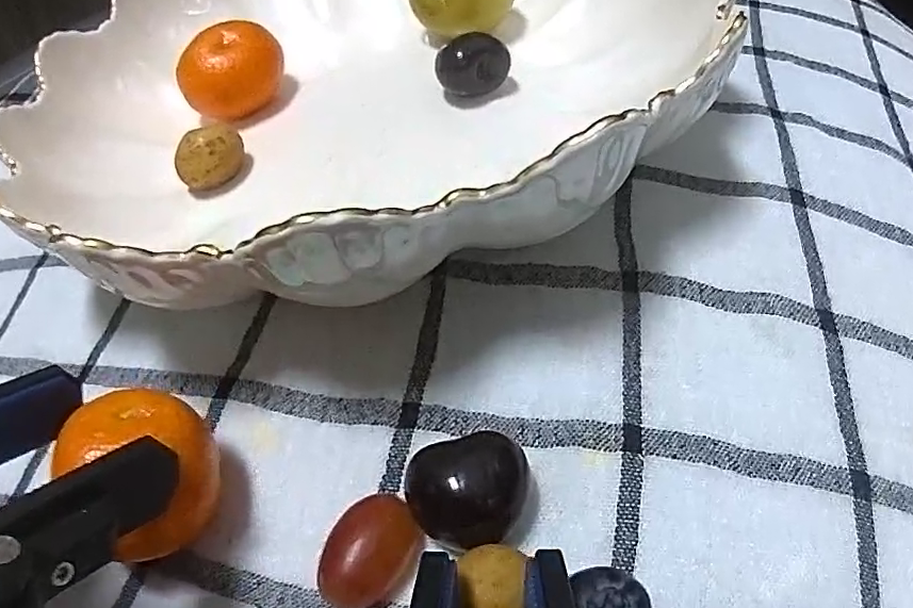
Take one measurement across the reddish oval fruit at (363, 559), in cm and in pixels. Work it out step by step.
Physical span ≈ 2.9 cm
Opposite edges: (329, 603), (407, 504)
Apparent span = √((407 - 329)² + (603 - 504)²) = 126 px
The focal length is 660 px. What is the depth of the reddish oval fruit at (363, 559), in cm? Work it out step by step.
Distance from the camera = focal length × physical span / apparent span = 660 × 2.9 / 126 = 15.2 cm
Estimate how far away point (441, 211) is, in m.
0.132
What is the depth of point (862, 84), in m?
0.234
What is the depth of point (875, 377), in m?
0.159
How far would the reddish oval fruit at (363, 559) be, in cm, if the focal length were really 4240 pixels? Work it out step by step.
Distance from the camera = focal length × physical span / apparent span = 4240 × 2.9 / 126 = 97.6 cm
